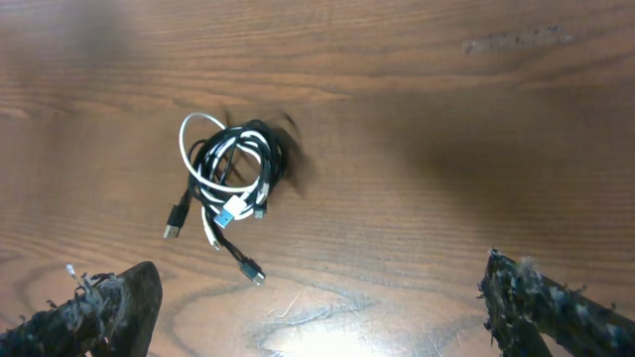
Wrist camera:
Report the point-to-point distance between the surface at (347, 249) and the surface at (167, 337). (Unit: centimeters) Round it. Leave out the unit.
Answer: 19
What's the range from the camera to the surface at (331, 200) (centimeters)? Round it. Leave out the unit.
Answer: 29
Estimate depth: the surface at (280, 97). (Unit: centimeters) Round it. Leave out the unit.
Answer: 33
